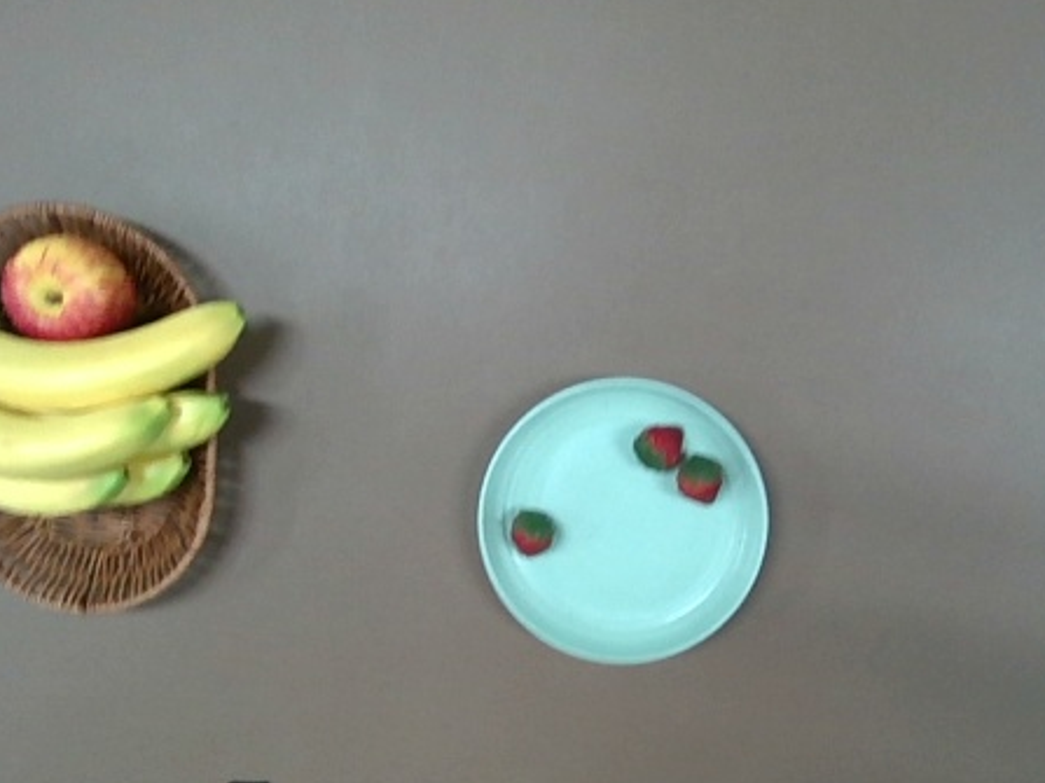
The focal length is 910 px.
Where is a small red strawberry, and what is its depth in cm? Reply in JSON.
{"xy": [662, 442], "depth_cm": 61.4}
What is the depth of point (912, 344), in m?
0.620
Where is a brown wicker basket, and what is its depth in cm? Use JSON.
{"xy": [111, 559], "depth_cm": 65.8}
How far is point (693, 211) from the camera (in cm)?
61.0
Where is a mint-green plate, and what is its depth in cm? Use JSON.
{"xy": [646, 571], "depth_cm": 65.0}
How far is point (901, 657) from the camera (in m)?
0.659
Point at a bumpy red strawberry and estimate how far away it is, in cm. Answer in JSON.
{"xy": [531, 531], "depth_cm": 62.6}
